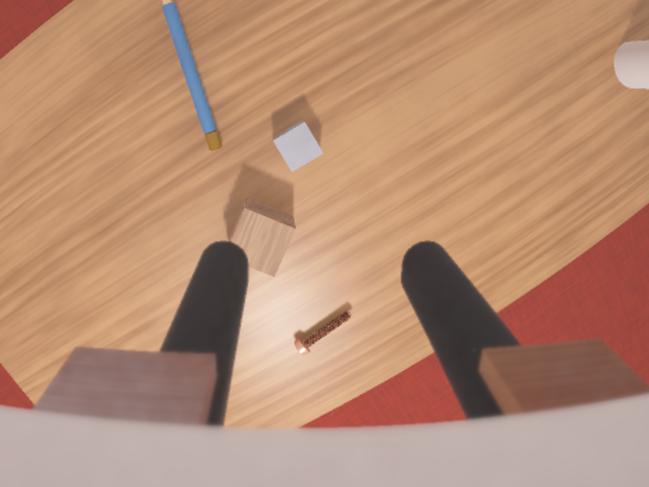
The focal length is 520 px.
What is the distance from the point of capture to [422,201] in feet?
1.335

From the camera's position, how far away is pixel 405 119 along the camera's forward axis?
387 mm

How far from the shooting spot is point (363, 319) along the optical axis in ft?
1.413

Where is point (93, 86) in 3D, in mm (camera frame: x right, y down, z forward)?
(-175, -118, 355)

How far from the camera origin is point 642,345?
480 mm

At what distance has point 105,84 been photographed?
356 millimetres

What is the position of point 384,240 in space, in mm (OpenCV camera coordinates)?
(48, -2, 413)

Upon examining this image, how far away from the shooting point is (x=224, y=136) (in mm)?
377

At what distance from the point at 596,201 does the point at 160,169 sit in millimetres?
373

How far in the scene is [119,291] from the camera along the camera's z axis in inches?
15.86

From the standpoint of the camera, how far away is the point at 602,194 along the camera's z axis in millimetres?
423
